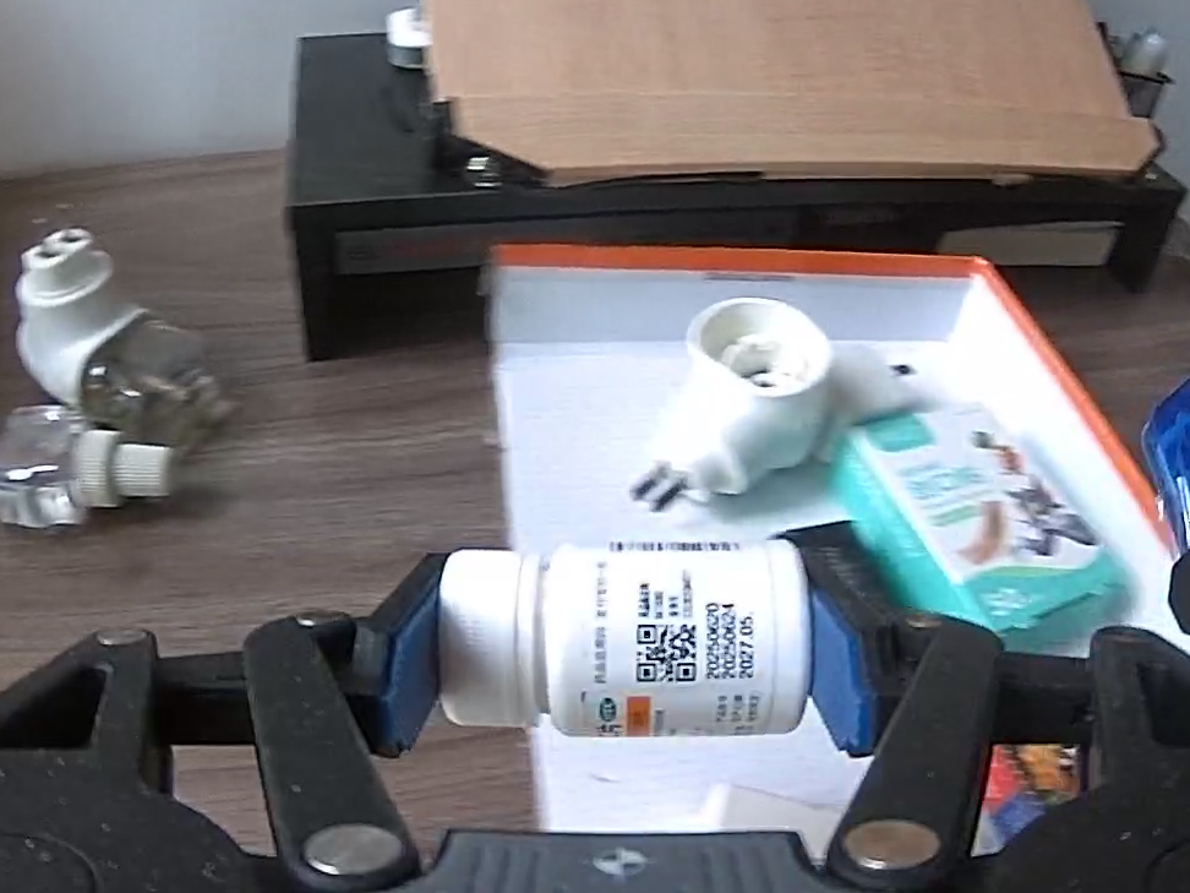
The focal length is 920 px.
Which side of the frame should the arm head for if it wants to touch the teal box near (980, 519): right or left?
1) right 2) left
1) right
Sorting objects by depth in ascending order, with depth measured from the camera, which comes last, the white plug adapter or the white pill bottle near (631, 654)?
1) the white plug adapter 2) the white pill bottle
1) the white plug adapter
